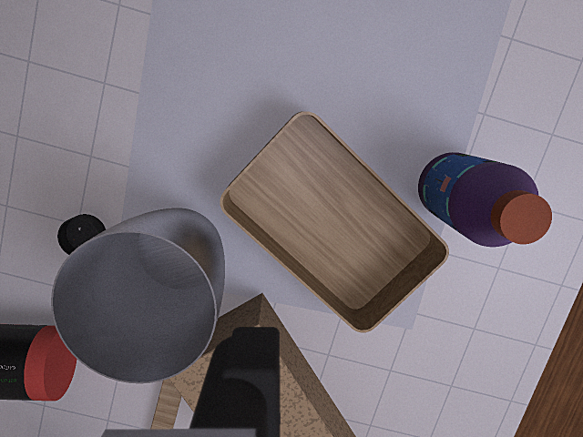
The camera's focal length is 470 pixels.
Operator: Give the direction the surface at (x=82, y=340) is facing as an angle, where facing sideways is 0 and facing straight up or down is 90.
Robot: 1°.
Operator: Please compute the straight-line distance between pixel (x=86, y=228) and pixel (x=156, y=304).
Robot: 0.089 m.
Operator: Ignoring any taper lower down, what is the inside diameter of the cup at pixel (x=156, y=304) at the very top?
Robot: 0.095 m.
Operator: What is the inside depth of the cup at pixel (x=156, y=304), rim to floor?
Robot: 0.122 m.
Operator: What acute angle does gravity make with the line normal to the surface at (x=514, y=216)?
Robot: 0°.
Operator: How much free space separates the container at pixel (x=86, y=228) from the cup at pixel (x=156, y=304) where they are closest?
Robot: 0.024 m.
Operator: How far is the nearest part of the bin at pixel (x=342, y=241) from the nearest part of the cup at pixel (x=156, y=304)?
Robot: 0.016 m.
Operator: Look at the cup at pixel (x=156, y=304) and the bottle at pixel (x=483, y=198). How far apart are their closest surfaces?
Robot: 0.159 m.
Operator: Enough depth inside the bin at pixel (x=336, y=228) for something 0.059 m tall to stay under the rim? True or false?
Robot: False.
